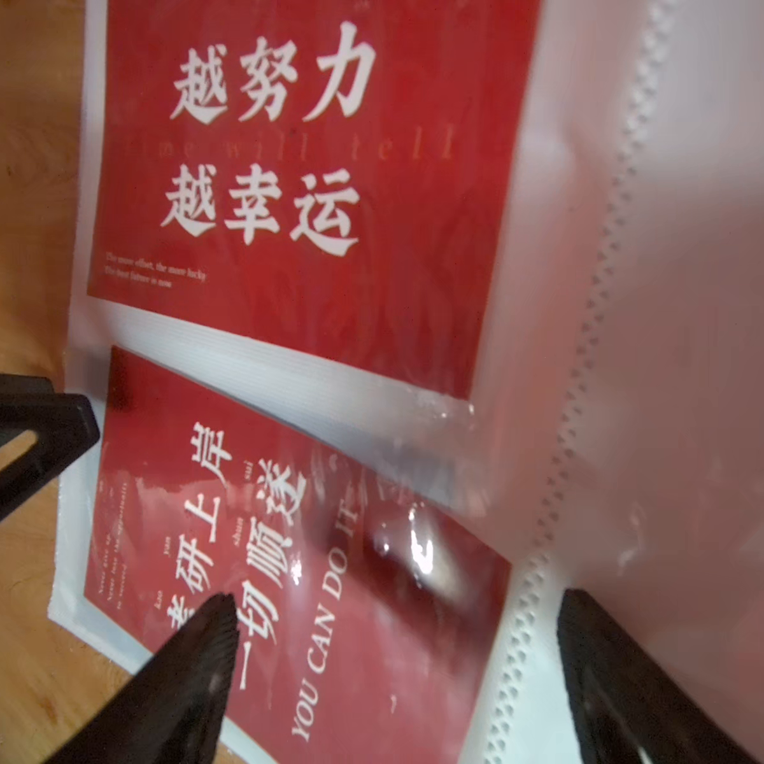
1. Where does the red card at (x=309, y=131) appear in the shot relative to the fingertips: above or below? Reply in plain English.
In the shot, the red card at (x=309, y=131) is above the fingertips.
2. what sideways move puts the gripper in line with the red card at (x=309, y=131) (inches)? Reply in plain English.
Probably 1.1 inches left.
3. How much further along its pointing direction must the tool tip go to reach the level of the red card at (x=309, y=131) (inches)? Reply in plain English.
Estimated 2.8 inches.
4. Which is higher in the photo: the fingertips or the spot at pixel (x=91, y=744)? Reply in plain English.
The fingertips are higher in the photo.
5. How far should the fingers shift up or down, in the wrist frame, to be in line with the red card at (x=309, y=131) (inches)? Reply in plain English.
Roughly 3.6 inches up.
